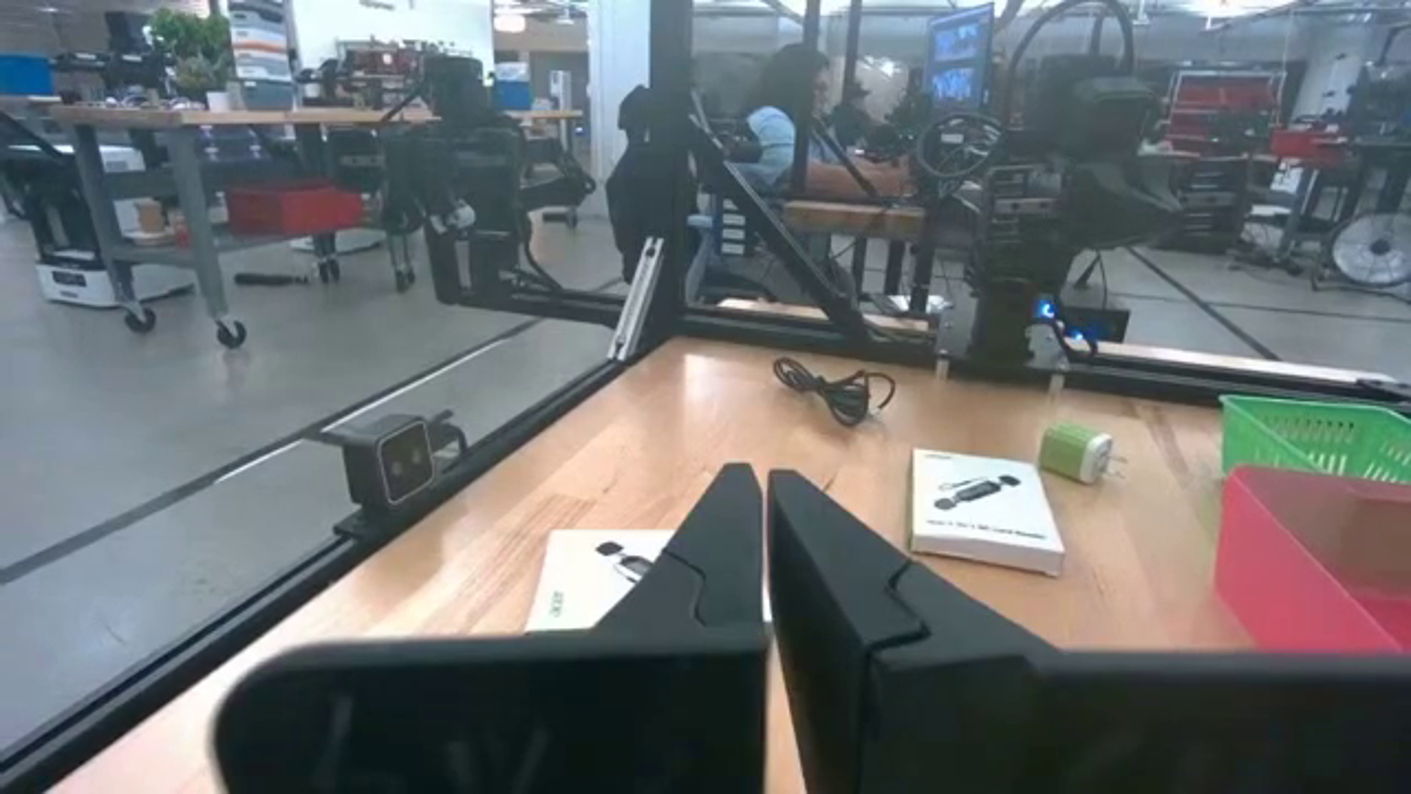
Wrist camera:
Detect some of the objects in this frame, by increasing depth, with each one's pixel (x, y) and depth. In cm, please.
- pink plastic bin: [1306, 561]; 31.5 cm
- white product box: [585, 574]; 36.8 cm
- small black camera: [389, 459]; 41.9 cm
- white product box: [971, 508]; 44.6 cm
- green plastic basket: [1368, 442]; 51.2 cm
- green and white charger: [1072, 451]; 51.4 cm
- black coiled cable: [847, 400]; 60.9 cm
- green potted plant: [199, 49]; 266.7 cm
- red toolbox: [314, 206]; 327.2 cm
- red toolbox: [1319, 148]; 387.4 cm

